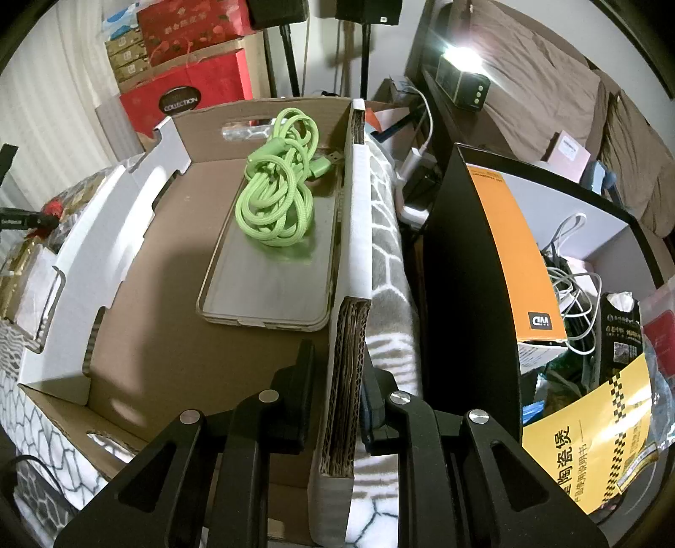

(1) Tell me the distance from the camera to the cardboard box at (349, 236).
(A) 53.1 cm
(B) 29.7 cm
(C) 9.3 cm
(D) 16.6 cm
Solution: C
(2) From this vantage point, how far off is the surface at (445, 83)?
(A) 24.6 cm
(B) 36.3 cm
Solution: B
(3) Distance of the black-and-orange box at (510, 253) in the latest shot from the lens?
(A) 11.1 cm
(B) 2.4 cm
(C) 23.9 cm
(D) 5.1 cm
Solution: A
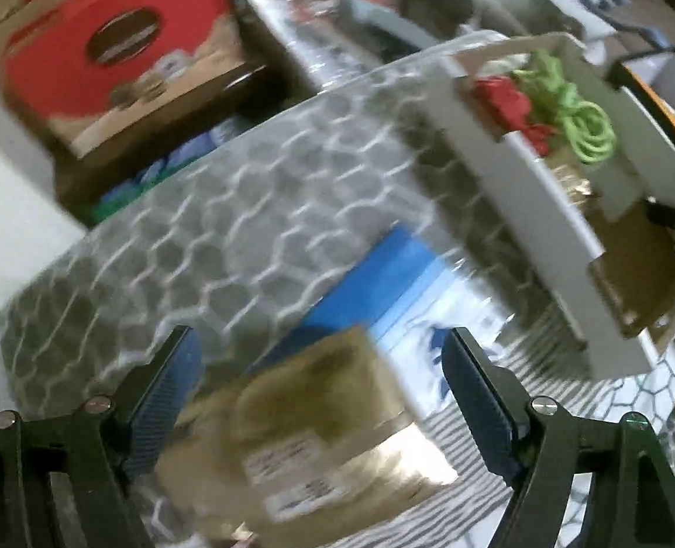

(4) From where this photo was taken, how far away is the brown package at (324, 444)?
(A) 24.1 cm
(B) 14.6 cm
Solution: B
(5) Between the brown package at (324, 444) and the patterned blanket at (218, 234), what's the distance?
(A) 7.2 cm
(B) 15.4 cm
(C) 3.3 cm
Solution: B
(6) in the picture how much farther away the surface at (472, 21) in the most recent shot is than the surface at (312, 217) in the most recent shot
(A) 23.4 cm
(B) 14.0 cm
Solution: A
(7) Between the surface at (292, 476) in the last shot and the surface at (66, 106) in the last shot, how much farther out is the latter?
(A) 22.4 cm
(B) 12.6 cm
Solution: A
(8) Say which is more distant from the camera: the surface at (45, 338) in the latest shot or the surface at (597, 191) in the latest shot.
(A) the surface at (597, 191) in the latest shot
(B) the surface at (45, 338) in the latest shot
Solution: A
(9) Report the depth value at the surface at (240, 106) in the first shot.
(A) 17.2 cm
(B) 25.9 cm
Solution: A
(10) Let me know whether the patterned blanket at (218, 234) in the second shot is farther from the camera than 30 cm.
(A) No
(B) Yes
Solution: A
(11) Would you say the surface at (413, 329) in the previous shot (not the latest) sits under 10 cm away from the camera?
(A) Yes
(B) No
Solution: B
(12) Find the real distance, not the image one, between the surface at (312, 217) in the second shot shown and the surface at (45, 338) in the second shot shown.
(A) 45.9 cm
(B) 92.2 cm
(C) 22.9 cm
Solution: C
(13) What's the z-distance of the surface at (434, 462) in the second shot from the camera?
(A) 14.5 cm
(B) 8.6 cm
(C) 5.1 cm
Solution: A
